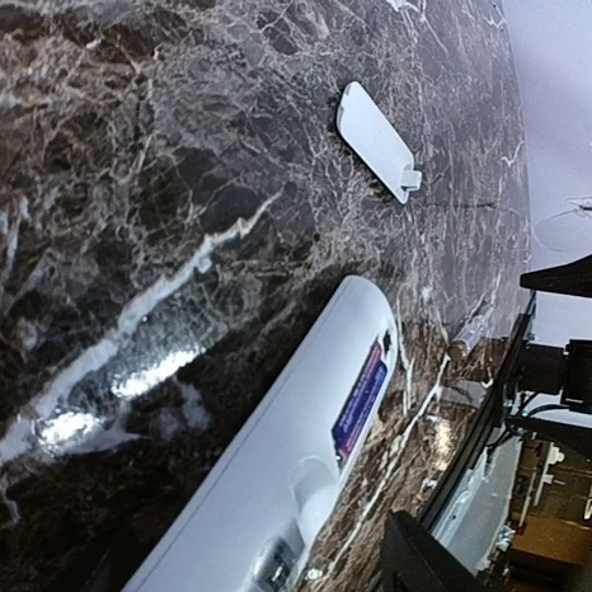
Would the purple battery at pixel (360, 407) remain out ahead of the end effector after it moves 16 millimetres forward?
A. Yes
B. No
A
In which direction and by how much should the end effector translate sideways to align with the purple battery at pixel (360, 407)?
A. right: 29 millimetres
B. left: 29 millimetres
A
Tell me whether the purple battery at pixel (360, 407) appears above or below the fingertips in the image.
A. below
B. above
B
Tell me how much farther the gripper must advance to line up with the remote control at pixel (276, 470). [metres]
0.011 metres
